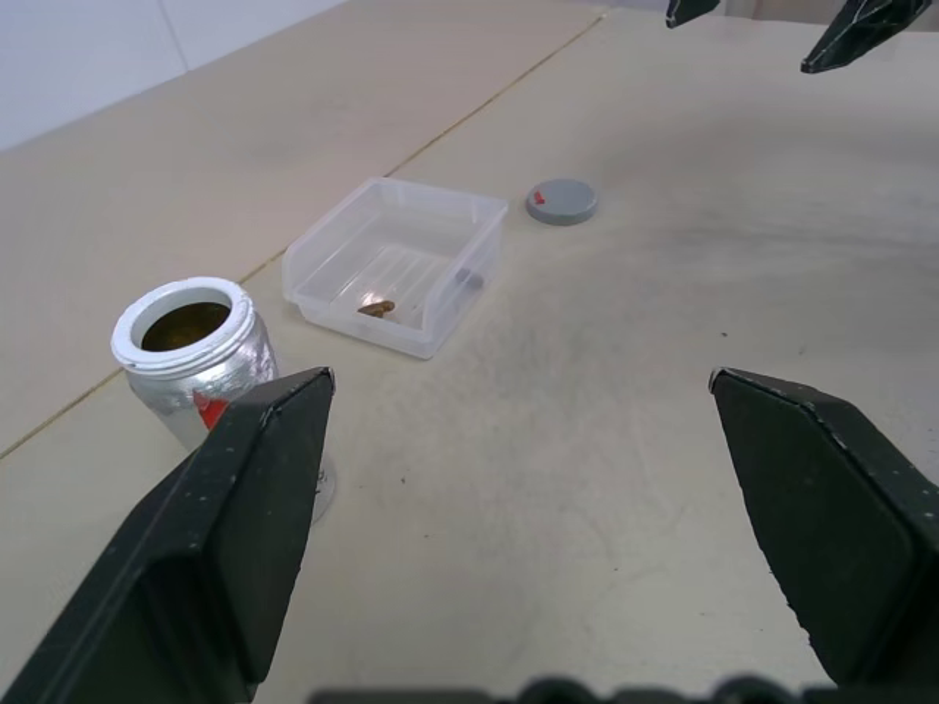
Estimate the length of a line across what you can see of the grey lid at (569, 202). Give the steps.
Actual size ≈ 4.9 cm
Edge pixels: (525, 202), (596, 202)
Size in pixels = 596 − 525 = 71 px
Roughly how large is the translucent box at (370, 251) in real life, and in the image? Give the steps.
Actual size ≈ 11.4 cm
Edge pixels: (308, 232), (486, 286)
Size in pixels = √((486 − 308)² + (286 − 232)²) = 186 px
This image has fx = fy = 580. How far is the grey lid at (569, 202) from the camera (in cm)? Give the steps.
Depth = focal length × actual size ÷ size in pixels = 580 × 4.9 ÷ 71 = 40.0 cm
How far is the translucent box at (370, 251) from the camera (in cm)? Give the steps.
Depth = focal length × actual size ÷ size in pixels = 580 × 11.4 ÷ 186 = 35.5 cm
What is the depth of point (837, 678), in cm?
6.9
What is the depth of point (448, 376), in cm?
30.1
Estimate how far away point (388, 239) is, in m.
0.385
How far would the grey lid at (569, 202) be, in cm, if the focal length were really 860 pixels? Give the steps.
Depth = focal length × actual size ÷ size in pixels = 860 × 4.9 ÷ 71 = 59.4 cm
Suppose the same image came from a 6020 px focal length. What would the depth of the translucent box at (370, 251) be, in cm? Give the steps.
Depth = focal length × actual size ÷ size in pixels = 6020 × 11.4 ÷ 186 = 369.0 cm
